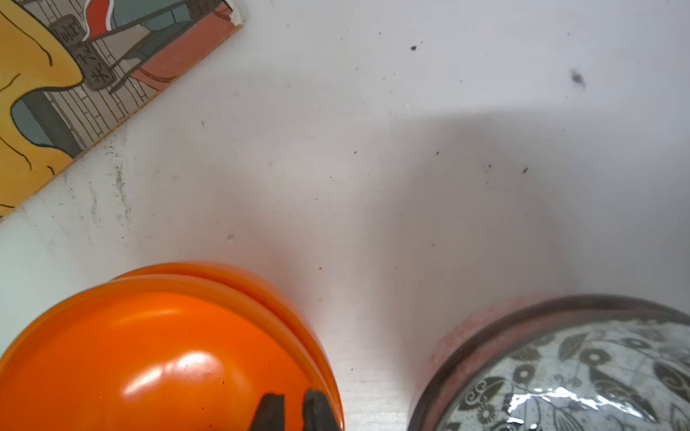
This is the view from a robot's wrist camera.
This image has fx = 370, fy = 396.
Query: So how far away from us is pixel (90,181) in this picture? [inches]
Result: 6.7 inches
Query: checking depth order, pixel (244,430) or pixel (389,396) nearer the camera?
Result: pixel (244,430)
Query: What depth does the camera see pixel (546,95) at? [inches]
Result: 6.8 inches
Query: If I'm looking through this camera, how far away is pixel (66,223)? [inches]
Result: 6.7 inches
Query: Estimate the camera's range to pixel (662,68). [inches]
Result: 6.8 inches
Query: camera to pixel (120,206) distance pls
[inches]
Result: 6.8 inches
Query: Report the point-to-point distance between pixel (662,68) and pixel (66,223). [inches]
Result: 11.1 inches
